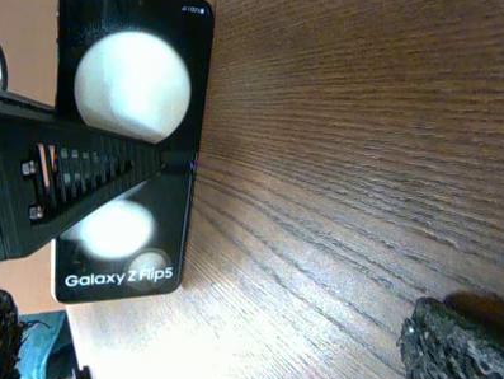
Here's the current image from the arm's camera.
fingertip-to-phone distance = 13.3 centimeters.
